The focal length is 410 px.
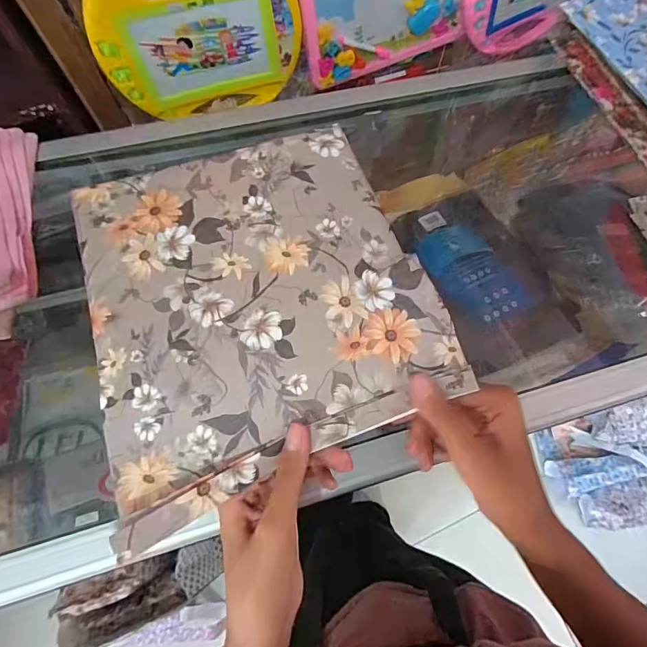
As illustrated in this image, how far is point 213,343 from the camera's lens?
0.877 ft

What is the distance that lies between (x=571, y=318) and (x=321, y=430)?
1.306 ft

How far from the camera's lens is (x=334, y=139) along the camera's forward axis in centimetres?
32.7

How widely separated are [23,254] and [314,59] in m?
0.524

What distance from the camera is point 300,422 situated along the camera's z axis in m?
0.263

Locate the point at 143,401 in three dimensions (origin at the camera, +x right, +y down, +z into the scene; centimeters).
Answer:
(-10.7, 4.6, 25.9)

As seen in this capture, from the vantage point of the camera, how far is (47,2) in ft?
1.624

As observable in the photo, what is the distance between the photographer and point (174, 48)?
55.8 cm

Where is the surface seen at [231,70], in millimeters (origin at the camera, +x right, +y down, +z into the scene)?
(-140, -391, 619)

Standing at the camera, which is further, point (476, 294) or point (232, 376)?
point (476, 294)

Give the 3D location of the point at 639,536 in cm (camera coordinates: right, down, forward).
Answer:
(93.6, 62.3, 122.6)

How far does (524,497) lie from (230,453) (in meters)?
0.185

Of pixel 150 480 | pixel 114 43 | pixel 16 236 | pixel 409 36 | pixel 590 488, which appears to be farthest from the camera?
pixel 590 488

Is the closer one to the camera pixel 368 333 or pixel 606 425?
pixel 368 333

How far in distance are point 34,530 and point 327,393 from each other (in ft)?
1.261

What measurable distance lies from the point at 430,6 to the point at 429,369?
0.670 meters

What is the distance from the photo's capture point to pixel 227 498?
0.817 ft

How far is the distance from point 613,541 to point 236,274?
4.977 ft

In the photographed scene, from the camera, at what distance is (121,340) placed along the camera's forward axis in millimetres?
269

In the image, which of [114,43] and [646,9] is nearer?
[646,9]

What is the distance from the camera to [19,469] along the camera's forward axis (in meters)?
0.496

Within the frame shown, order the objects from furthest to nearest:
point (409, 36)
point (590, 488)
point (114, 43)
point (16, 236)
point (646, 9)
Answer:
point (590, 488), point (409, 36), point (114, 43), point (646, 9), point (16, 236)

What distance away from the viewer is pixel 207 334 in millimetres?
269
